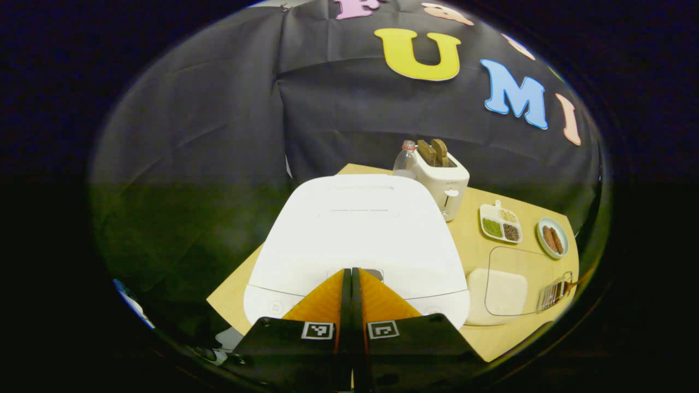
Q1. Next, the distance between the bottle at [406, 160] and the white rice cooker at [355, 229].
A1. 0.302 m

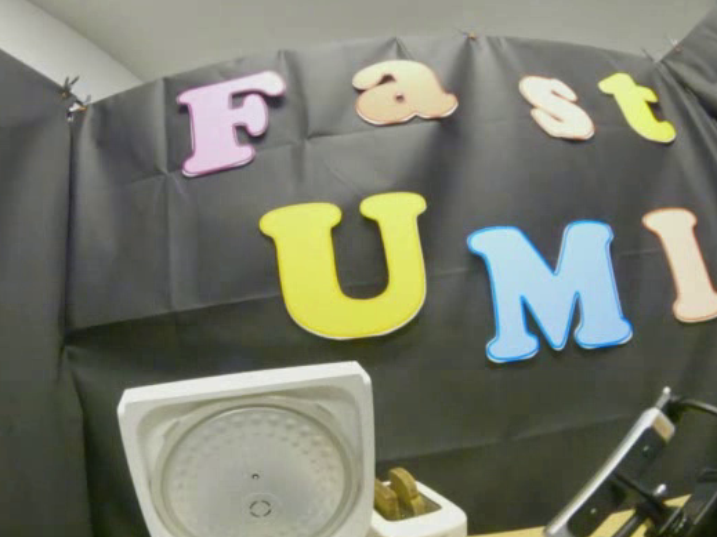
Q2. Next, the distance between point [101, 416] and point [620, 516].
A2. 1.233 m

